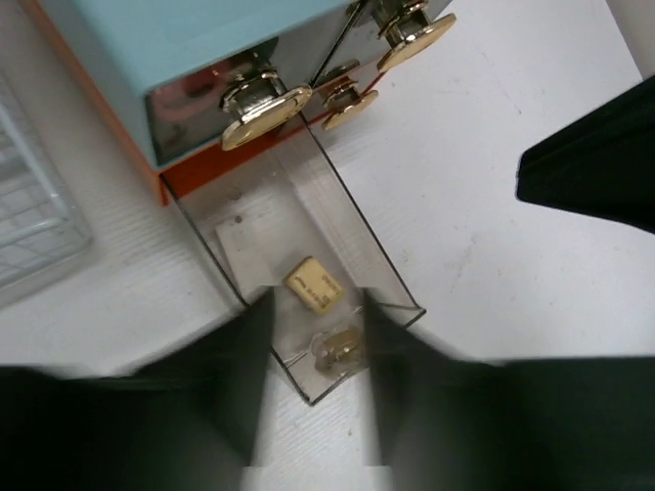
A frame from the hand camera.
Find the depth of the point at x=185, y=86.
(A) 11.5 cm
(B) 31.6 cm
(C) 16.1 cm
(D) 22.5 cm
A
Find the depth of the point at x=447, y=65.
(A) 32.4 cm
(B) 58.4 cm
A
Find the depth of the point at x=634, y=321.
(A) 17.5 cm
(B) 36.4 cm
B
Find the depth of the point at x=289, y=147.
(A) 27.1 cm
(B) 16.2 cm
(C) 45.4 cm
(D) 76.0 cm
A
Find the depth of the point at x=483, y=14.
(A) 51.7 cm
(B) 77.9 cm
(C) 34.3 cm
C
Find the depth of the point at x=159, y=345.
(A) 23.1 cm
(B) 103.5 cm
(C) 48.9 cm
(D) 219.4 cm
A
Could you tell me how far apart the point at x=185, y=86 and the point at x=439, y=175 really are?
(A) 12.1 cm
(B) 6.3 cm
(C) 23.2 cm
C
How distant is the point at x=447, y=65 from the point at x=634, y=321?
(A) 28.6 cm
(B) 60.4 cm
A
